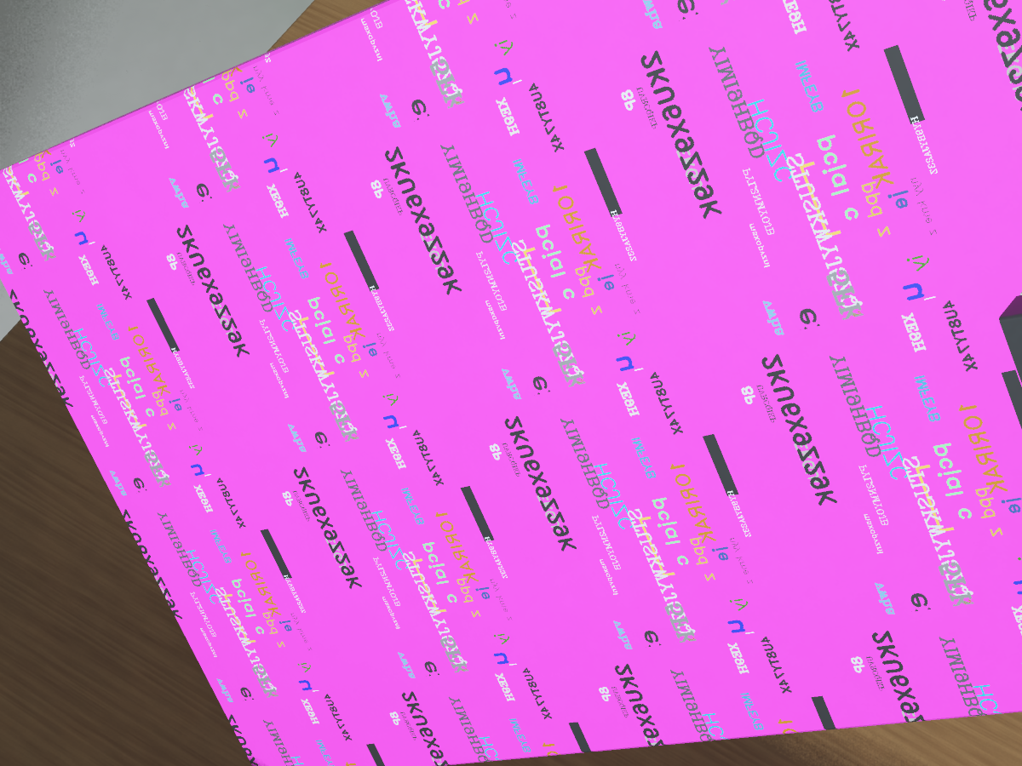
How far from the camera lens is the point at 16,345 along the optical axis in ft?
2.354

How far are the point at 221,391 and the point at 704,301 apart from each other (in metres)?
0.137

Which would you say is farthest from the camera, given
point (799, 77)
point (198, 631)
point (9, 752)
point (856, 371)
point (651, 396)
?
point (9, 752)

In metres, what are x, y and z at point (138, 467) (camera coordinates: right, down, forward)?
(-0.100, 0.023, 0.447)

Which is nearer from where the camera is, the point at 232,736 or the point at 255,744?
the point at 255,744

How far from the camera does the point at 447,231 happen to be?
369 millimetres

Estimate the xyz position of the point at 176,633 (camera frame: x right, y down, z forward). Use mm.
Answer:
(-130, 97, 650)

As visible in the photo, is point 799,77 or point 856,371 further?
point 856,371

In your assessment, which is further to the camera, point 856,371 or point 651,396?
point 651,396

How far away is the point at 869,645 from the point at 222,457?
171 mm

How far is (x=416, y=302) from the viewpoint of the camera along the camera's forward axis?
38.1cm

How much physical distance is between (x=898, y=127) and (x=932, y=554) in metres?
0.091

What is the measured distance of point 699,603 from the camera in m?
0.380

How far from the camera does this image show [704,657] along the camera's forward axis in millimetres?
386

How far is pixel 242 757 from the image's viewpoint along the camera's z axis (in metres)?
0.625

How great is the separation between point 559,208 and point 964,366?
0.292 ft

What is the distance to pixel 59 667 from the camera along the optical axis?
64.2 cm

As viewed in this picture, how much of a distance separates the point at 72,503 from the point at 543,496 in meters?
0.346

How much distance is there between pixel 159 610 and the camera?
65.5 cm

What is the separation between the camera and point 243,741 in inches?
18.72

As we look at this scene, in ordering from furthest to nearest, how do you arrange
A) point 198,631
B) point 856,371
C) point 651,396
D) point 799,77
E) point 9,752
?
point 9,752 > point 198,631 > point 651,396 > point 856,371 > point 799,77

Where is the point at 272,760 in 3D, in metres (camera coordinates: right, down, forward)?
(-0.068, 0.107, 0.473)

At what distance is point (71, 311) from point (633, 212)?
0.166m
